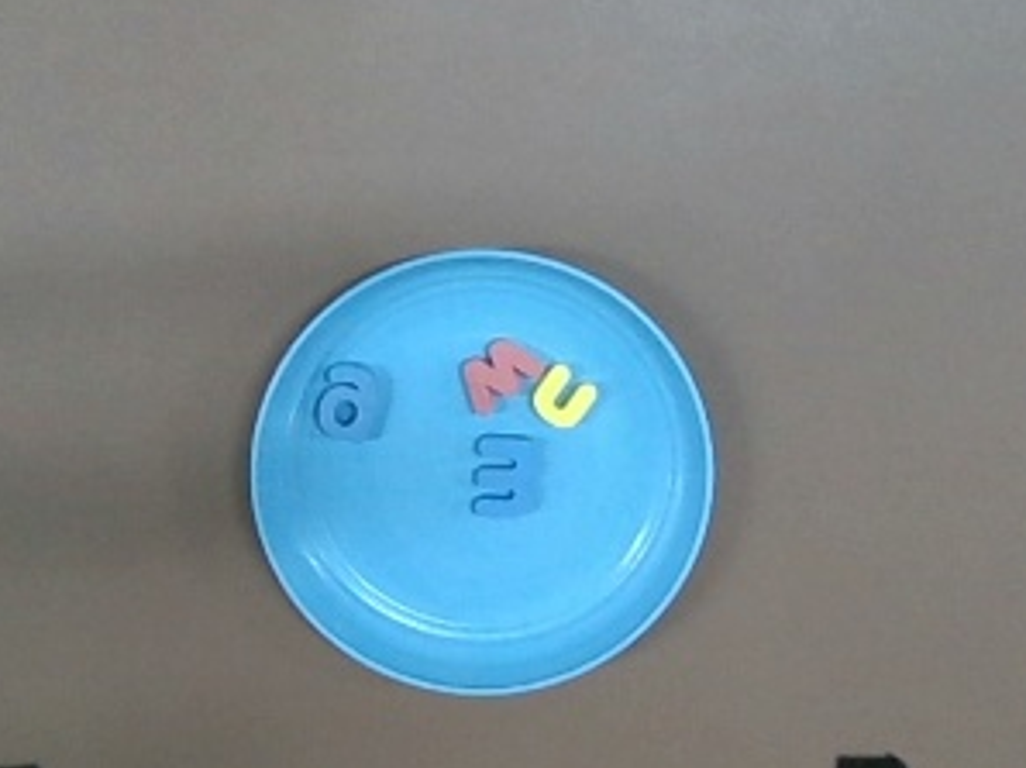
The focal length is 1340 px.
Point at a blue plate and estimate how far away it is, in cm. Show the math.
Location: (614, 566)
Endpoints: (249, 473), (714, 473)
Span in the image = 714 - 249 = 465 px
Real span ~ 19.9 cm
Distance from the camera = focal length * real span / span in the image = 1340 * 19.9 / 465 = 57.3 cm
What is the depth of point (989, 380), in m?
0.59
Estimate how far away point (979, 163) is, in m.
0.57
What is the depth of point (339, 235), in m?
0.57
